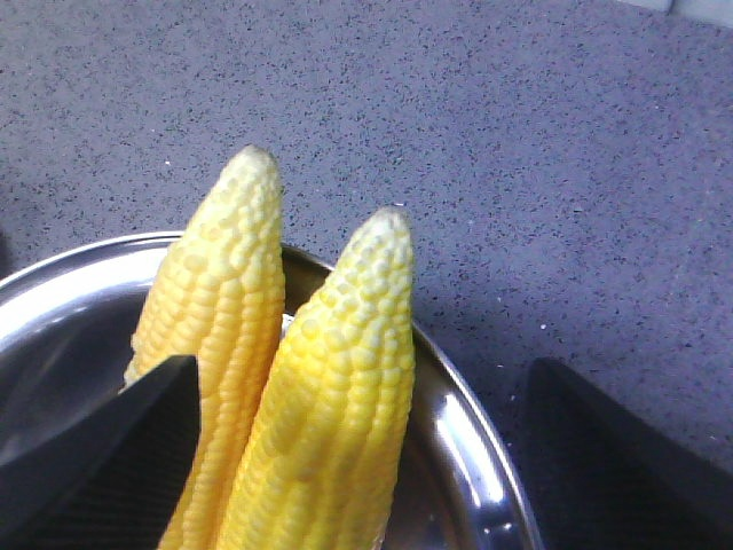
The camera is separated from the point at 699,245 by 32 cm.
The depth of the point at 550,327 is 31 cm.
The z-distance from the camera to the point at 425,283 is 33 cm.
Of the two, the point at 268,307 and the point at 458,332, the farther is the point at 458,332.
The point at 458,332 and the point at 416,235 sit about 7 cm from each other.
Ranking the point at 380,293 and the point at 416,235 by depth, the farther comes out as the point at 416,235.
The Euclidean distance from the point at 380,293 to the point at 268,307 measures 4 cm.
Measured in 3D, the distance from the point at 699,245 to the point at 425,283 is 15 cm.
